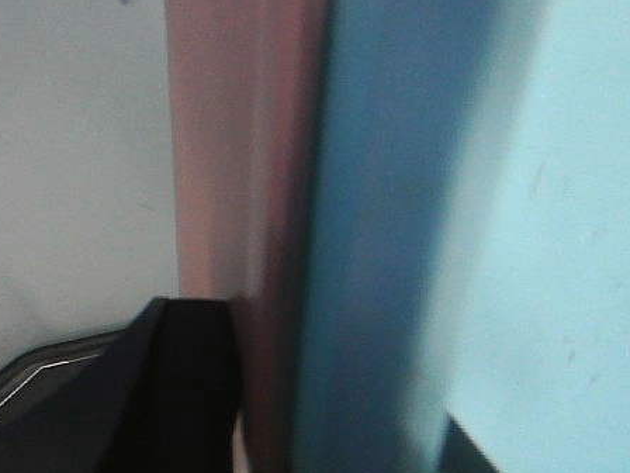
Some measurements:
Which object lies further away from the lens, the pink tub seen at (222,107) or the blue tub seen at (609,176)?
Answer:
The blue tub
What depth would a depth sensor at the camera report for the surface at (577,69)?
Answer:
0.162 m
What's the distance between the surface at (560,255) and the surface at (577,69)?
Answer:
0.048 m
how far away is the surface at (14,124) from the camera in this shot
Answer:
0.940 m
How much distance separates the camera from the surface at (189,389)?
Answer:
0.094 m
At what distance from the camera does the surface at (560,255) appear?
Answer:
0.184 m
